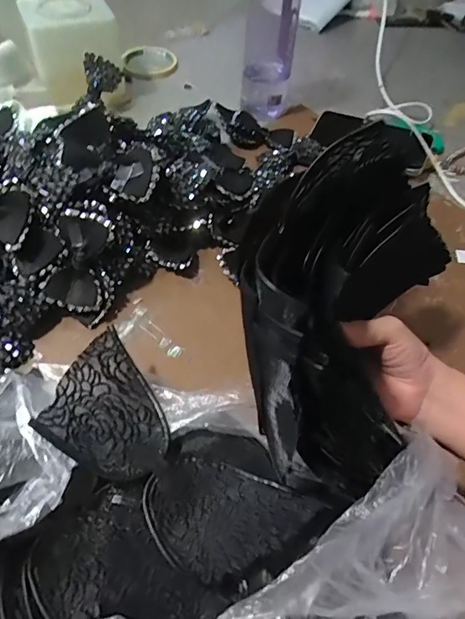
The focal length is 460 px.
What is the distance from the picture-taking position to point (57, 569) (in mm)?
287

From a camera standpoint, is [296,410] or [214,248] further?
[214,248]

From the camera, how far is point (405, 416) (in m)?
0.375

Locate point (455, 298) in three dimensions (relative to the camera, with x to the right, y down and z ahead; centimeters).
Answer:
(23.6, -1.2, 48.5)

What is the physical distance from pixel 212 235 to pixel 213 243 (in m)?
0.015

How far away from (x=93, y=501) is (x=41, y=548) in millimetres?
42

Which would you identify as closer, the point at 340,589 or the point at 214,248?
the point at 340,589

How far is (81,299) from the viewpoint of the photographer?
0.438 meters

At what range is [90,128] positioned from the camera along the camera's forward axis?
45.1 centimetres

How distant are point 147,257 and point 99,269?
62mm

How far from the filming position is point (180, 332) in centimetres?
44.6

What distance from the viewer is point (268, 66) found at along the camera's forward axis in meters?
0.660

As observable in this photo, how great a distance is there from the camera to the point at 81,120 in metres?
0.446

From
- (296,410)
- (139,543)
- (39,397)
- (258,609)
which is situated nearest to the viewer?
(258,609)

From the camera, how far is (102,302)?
439 millimetres

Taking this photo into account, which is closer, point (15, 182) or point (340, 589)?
point (340, 589)

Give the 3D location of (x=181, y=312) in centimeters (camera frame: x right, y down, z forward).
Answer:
(-5.1, 0.3, 46.4)

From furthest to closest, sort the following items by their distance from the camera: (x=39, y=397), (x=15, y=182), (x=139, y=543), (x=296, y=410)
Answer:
(x=15, y=182) → (x=39, y=397) → (x=139, y=543) → (x=296, y=410)

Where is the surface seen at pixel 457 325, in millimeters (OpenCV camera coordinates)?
(230, 16, 470)

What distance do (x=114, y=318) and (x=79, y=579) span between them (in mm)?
234

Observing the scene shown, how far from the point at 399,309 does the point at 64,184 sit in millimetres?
349

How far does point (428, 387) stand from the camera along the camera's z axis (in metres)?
0.367

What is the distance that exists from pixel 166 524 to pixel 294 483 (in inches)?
3.98
